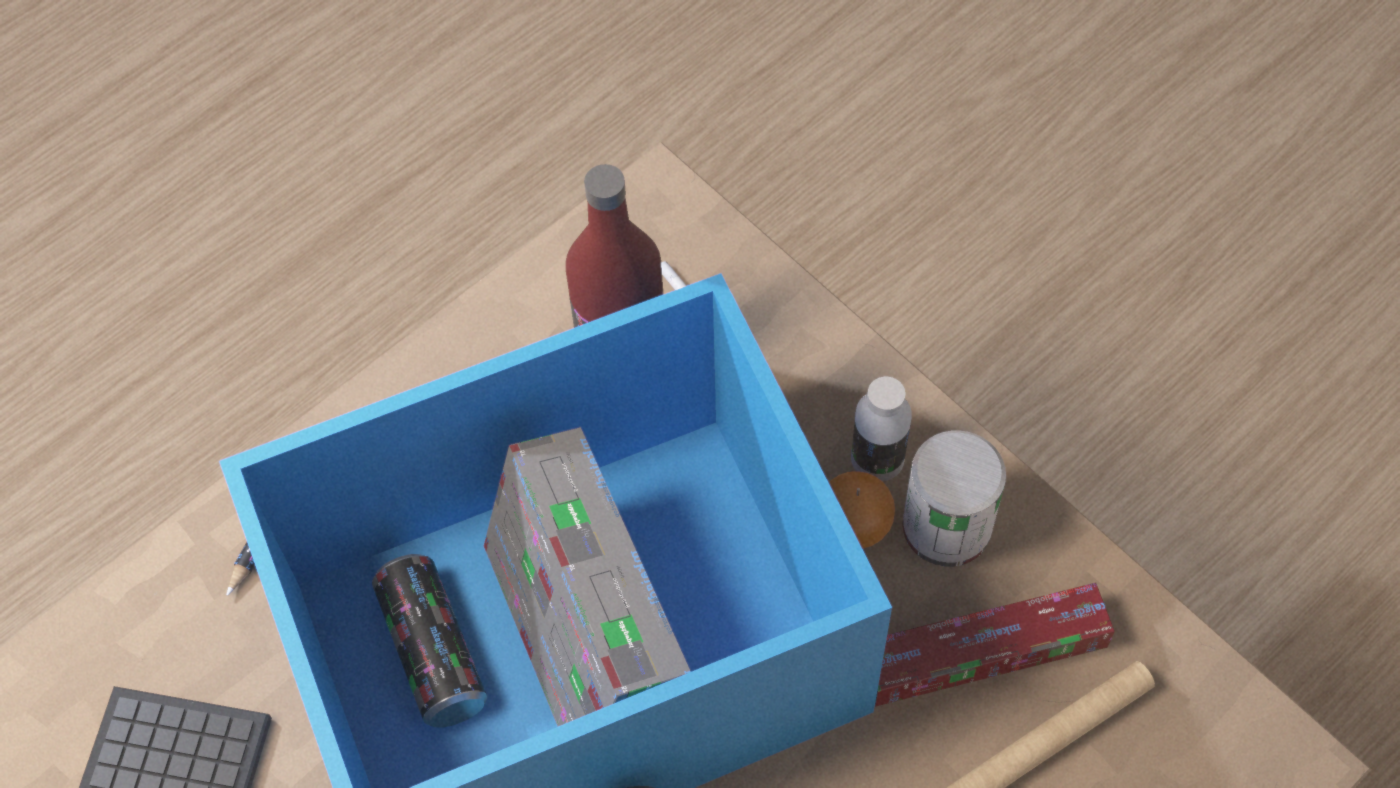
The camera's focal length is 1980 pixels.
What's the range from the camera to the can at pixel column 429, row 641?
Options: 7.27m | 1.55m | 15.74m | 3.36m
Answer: 1.55m
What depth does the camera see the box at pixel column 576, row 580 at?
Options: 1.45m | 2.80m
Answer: 1.45m
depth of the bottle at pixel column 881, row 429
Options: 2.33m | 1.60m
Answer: 1.60m
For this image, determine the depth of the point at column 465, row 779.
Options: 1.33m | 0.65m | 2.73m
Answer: 1.33m
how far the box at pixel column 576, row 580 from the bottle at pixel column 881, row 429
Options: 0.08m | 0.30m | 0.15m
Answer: 0.30m
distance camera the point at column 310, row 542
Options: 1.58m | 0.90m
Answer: 1.58m
